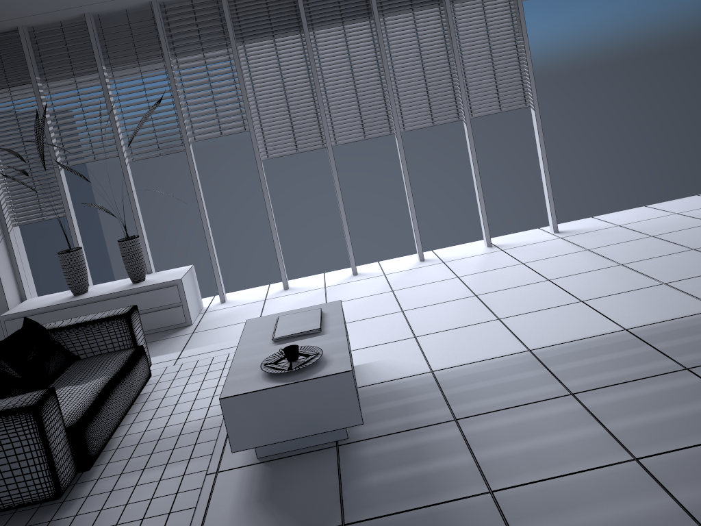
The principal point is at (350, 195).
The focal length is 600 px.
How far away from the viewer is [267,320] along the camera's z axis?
394 cm

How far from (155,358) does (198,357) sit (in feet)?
1.43

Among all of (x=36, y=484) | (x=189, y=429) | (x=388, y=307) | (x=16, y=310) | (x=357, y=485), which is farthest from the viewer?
(x=16, y=310)

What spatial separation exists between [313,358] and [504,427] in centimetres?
98

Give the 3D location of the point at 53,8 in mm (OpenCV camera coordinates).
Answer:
(-2667, -1679, 5411)

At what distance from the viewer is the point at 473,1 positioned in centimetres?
613

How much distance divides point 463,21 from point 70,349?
4.62m

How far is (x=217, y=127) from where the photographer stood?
6.11 m

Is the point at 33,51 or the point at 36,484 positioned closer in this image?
the point at 36,484

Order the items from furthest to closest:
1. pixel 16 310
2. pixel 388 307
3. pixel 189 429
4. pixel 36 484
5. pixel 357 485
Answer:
pixel 16 310 → pixel 388 307 → pixel 189 429 → pixel 36 484 → pixel 357 485

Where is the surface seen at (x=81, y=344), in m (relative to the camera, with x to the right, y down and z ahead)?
(-1.88, 1.04, 4.21)

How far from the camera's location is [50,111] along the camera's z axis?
19.6 feet

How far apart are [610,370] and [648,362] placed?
0.21 meters

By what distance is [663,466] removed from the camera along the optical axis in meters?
2.36

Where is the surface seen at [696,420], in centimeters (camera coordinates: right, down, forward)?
(150, 97, 262)

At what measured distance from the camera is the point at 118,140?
593 centimetres

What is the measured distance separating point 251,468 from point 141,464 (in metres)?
0.67

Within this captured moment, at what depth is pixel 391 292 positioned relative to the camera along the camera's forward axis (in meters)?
5.38

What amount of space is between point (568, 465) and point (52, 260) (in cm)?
1566

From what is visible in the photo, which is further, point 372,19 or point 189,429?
point 372,19

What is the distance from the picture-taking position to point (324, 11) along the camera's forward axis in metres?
6.03

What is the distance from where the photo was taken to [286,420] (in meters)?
2.90

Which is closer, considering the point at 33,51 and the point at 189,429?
the point at 189,429
